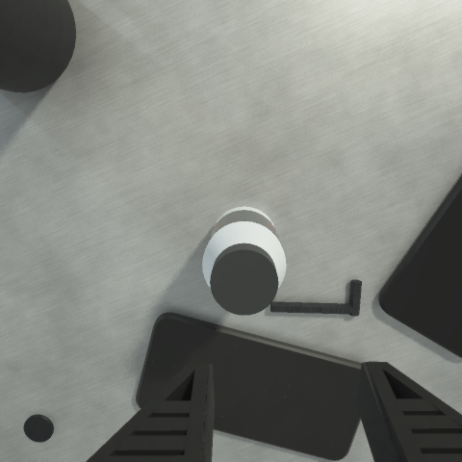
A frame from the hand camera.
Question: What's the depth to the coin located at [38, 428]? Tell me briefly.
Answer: I'd say 31.1 cm.

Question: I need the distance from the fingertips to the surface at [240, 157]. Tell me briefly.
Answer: approx 19.5 cm

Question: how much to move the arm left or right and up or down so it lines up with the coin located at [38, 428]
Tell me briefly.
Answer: Shift 14.8 cm to the left and 19.2 cm down.

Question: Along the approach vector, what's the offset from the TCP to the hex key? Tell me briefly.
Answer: About 16.2 cm, forward only.

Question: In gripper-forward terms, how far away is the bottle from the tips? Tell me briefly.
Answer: 9.4 cm along the approach axis.

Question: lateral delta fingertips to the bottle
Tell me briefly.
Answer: 0.7 cm to the left, more or less.

